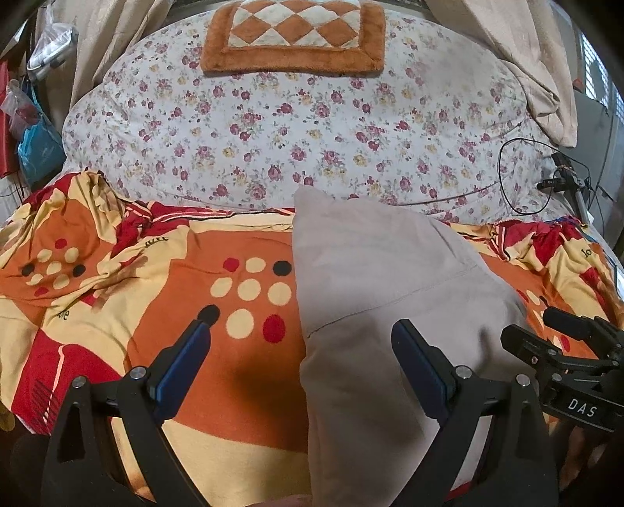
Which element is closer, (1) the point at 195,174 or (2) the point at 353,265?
(2) the point at 353,265

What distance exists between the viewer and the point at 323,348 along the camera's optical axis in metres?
0.16

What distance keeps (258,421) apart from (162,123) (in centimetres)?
60.0

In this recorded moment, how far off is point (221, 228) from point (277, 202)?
4.62 inches

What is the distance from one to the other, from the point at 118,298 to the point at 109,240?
0.662 feet

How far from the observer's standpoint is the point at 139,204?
17.33 inches

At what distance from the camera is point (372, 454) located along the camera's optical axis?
94 mm

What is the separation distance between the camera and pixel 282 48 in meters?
0.36

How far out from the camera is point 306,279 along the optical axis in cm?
21.9

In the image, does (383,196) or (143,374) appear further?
(383,196)

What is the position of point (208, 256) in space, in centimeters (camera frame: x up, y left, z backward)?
(-0.2, 13.6, -33.4)

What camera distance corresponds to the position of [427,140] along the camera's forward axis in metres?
0.43

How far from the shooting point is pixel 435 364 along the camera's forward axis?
0.239 feet

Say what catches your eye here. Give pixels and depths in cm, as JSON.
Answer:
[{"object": "grey folded garment", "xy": [385, 281], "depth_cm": 19.4}, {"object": "floral quilt", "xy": [312, 129], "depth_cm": 42.9}]

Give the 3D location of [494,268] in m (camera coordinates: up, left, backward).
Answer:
(-0.024, -0.343, -0.324)

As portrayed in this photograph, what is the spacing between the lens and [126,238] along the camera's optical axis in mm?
376

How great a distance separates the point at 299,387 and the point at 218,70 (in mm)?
585

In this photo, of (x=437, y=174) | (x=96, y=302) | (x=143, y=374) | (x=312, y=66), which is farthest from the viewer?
(x=437, y=174)
